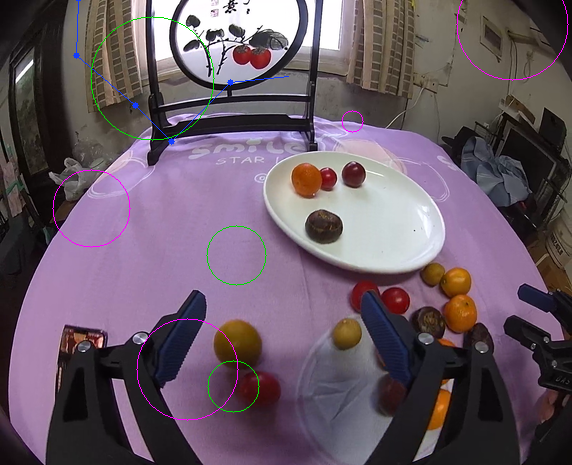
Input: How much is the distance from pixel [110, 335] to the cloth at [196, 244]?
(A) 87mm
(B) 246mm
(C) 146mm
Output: (C)
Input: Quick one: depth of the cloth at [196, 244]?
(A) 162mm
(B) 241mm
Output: (B)
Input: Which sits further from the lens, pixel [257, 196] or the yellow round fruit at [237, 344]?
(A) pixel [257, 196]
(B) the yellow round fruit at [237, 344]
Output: (A)
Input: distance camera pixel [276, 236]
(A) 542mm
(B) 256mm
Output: (B)
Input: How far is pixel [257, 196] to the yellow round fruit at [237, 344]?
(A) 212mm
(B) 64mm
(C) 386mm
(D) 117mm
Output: (A)
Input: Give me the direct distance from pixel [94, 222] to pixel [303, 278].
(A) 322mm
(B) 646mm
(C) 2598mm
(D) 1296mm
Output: (A)
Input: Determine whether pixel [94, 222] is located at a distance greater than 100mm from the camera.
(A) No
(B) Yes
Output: (B)
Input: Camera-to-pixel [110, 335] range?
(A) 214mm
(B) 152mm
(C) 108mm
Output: (B)
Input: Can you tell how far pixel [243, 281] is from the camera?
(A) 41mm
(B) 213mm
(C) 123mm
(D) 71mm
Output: (B)
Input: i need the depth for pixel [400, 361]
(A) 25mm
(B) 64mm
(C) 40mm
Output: (B)
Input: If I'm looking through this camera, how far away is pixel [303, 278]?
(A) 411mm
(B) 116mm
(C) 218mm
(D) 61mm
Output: (C)
